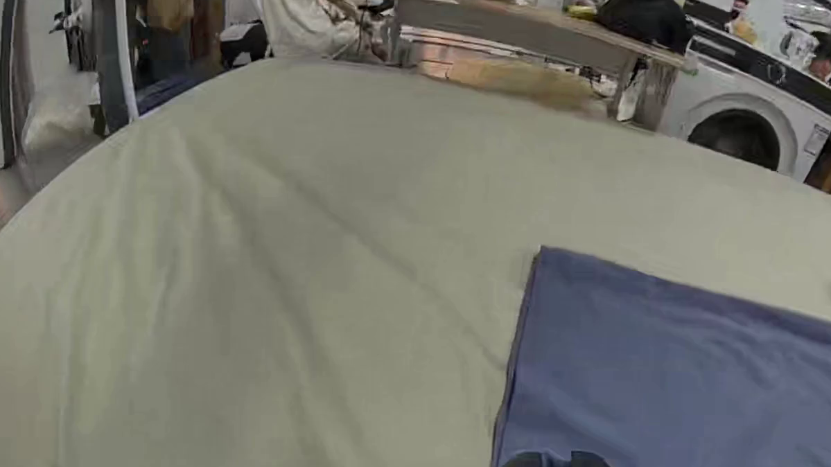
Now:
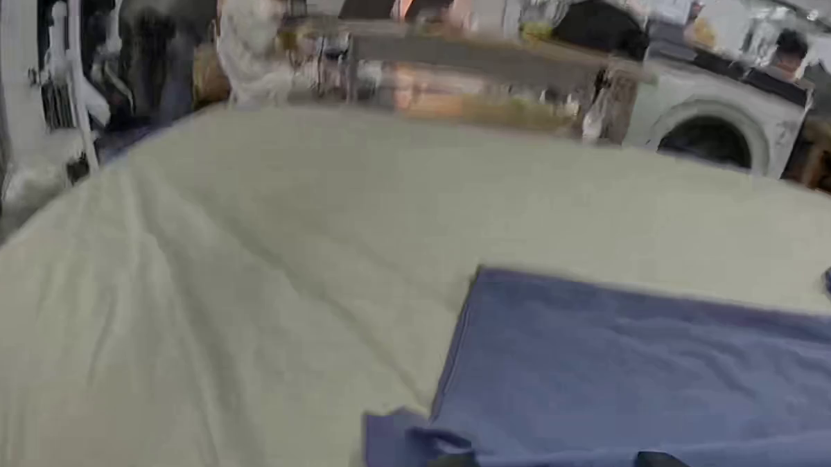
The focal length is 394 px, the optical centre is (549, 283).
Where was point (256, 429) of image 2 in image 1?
[316, 400]
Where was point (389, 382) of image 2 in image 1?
[467, 352]
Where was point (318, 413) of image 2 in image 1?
[389, 382]
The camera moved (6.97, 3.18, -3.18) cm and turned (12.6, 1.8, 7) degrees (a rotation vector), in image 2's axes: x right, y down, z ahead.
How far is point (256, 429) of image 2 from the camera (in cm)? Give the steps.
Match in image 1: (316, 400)
Lens distortion: too large to triangulate
Depth ≈ 21.9 cm
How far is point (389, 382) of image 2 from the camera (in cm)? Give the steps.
Match in image 1: (467, 352)
Lens distortion: too large to triangulate
Depth ≈ 29.1 cm
